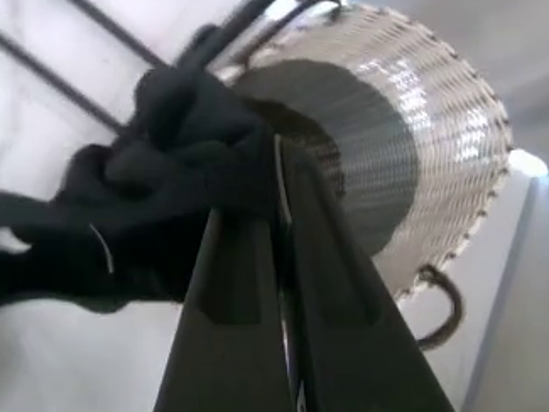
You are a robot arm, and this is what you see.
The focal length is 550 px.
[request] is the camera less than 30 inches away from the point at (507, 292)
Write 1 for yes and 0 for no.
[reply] 0
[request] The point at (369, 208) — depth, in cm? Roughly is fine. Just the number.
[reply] 86
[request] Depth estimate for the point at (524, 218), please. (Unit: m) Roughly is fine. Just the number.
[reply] 1.37
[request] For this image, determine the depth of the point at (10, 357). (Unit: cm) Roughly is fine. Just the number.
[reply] 82
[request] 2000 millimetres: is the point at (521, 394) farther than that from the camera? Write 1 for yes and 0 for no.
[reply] 0
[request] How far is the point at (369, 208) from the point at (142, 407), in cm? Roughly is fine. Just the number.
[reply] 50
